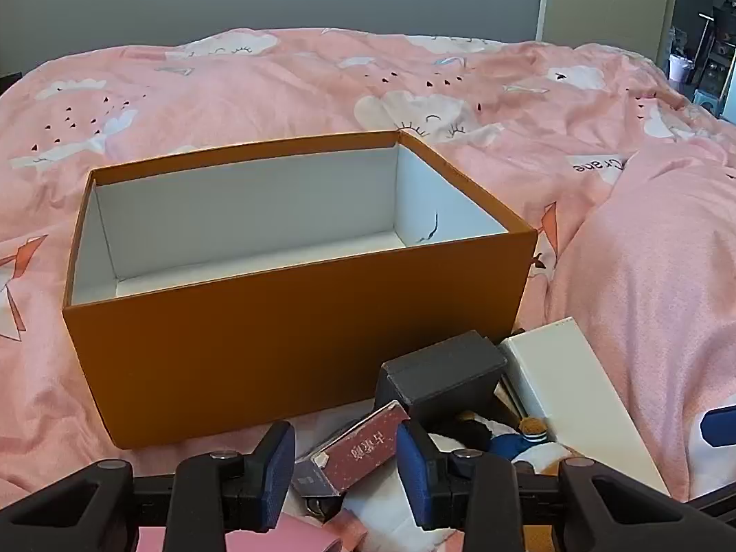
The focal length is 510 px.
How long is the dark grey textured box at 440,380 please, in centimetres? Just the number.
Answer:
8.5
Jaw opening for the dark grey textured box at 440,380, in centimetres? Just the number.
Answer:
4.5
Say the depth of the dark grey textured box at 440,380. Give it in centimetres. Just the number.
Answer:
29.1
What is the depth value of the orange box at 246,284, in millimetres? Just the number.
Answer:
272
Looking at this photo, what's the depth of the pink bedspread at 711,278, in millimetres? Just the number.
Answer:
287
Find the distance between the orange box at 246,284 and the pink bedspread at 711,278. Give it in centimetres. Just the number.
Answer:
30.7
